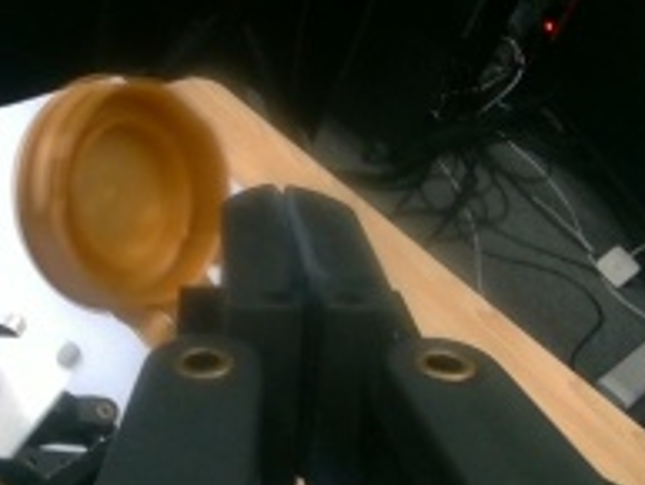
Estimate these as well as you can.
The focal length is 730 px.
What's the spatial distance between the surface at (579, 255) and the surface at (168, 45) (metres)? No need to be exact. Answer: 1.09
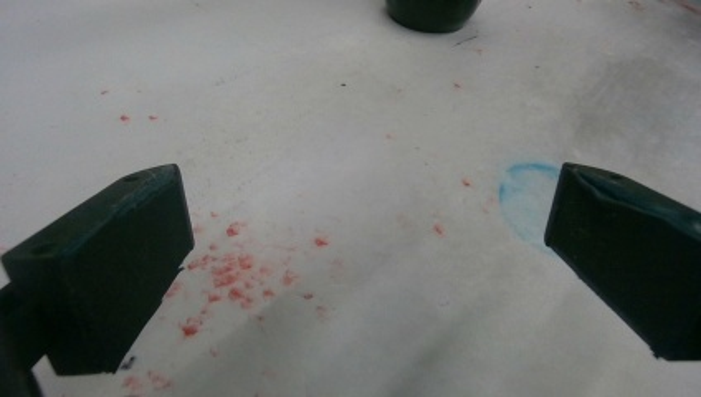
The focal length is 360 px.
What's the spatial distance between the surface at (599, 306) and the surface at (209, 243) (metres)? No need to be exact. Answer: 0.20
